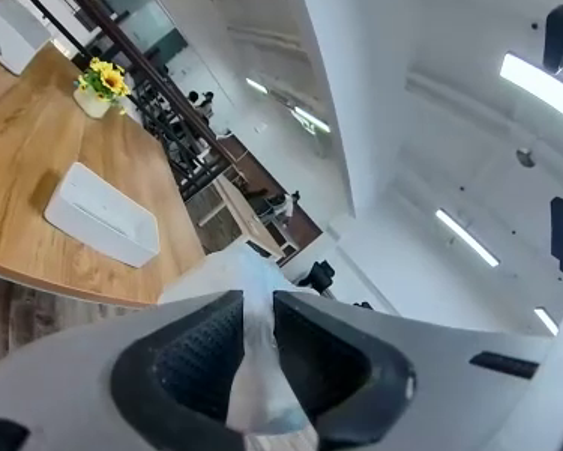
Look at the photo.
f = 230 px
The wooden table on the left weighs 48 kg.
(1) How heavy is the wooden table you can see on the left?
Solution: The wooden table weighs 48 kg.
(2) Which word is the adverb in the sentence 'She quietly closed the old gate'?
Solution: Quietly
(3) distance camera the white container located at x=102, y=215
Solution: Depth: 38.9 centimeters.
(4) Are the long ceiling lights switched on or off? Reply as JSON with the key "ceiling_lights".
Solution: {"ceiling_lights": "on"}
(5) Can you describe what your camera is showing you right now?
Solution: I see a large indoor room with white walls and a high white ceiling, tilted at an angle in my view. A wooden surface with a white, box-like object on it is on the left, with dark railings and people further back. My own black-and-white gripper fills the bottom of the view.
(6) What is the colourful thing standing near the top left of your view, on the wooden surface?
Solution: It is a small pot of yellow flowers.
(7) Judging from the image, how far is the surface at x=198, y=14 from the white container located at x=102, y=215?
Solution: Around 665.2 centimeters, point to point.
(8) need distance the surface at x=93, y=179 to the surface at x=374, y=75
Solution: It's about 275.4 centimeters.
